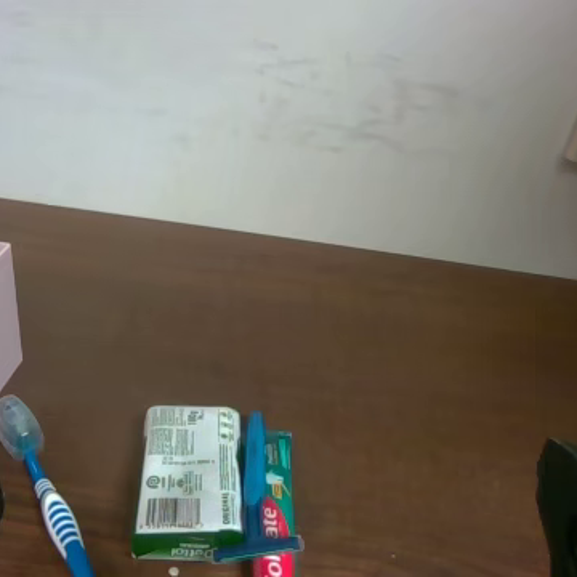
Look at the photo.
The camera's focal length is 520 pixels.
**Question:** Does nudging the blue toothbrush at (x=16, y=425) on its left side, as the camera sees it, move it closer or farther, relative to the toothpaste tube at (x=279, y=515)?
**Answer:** closer

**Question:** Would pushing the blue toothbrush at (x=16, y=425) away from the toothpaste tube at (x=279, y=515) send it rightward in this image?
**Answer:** no

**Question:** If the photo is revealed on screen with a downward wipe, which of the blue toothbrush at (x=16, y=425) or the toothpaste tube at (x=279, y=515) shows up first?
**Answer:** the blue toothbrush

